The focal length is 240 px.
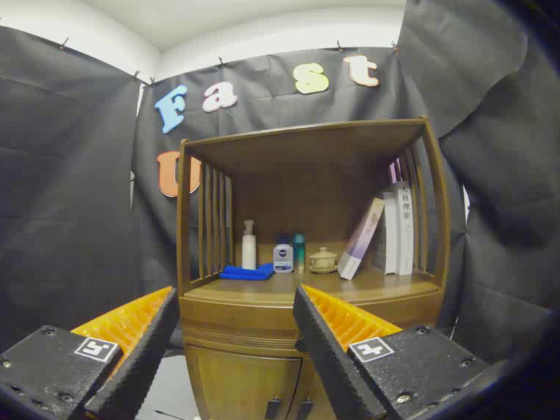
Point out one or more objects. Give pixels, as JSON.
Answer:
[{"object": "wooden cabinet", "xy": [308, 147]}]

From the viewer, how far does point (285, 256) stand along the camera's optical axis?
33.42 inches

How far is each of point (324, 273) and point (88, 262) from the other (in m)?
1.156

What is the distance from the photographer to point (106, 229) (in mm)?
1054

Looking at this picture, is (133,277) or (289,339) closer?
(289,339)

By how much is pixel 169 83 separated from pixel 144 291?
1717 millimetres

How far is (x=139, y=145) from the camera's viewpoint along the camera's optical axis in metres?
1.307

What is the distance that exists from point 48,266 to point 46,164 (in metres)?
0.607

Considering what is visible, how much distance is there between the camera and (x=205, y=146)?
56.9 centimetres

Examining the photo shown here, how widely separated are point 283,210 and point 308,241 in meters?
0.176

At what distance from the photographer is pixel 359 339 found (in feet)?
0.286

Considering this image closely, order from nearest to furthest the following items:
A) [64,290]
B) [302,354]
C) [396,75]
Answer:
[302,354], [64,290], [396,75]

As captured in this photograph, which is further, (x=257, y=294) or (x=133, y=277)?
(x=133, y=277)

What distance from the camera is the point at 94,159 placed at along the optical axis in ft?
3.298

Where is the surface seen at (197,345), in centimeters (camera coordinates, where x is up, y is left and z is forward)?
(-39.6, 18.6, 47.6)

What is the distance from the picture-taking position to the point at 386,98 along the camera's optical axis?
43.41 inches

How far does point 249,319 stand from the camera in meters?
0.451

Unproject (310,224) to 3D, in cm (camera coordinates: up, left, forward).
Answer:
(-6.5, -12.6, 95.7)
